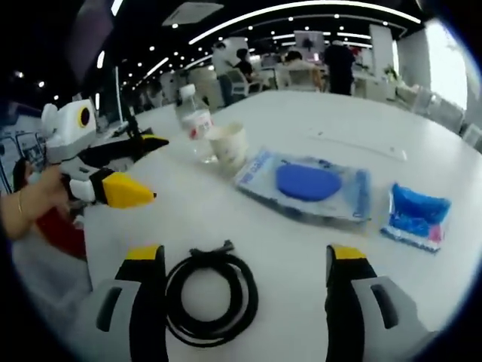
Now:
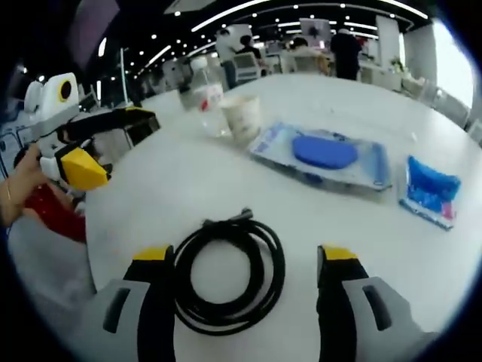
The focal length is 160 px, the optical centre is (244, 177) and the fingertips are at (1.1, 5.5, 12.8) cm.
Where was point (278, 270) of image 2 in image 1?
[252, 298]
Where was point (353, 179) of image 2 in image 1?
[333, 212]
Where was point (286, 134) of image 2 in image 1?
[271, 163]
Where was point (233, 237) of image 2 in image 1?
[216, 266]
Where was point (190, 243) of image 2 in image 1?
[180, 270]
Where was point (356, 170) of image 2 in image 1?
[337, 201]
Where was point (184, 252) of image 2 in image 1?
[175, 276]
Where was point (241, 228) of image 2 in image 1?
[223, 259]
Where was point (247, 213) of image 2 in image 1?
[228, 246]
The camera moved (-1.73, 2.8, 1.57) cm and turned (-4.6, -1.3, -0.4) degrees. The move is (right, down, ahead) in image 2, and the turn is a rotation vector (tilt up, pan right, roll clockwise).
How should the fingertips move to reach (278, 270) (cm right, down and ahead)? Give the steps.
In image 1: (252, 298)
Lens distortion: too large to triangulate
Depth ≈ 11.3 cm
Right of the camera ≈ 2.8 cm
Down from the camera ≈ 7.6 cm
From the fingertips = (right, down, depth) - fingertips = (2.8, 7.6, 11.3) - (1.1, 5.5, 12.8) = (1.7, 2.1, -1.5) cm
Would closing now pinch that exact spot? no
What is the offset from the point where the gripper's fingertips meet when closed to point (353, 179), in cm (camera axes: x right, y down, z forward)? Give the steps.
In image 1: (333, 212)
Lens distortion: too large to triangulate
Depth ≈ 16.1 cm
Right of the camera ≈ 13.3 cm
Down from the camera ≈ 0.2 cm
From the fingertips = (right, down, depth) - fingertips = (13.3, 0.2, 16.1) - (1.1, 5.5, 12.8) = (12.2, -5.3, 3.3) cm
Would closing now pinch that exact spot? no
